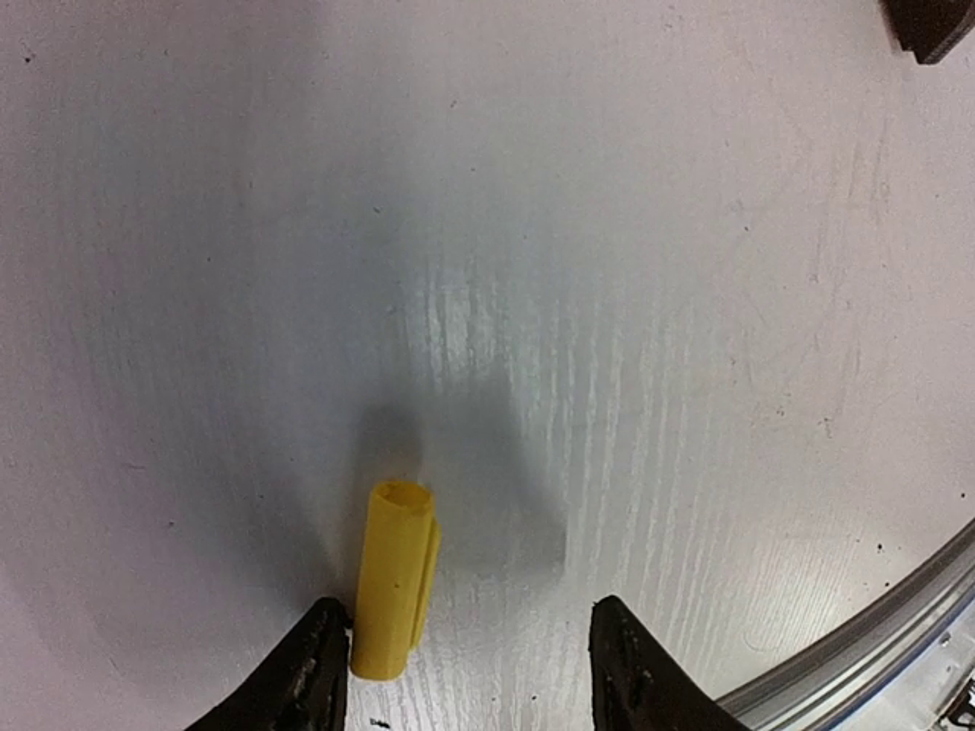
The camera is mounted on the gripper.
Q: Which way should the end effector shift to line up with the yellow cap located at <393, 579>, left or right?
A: Left.
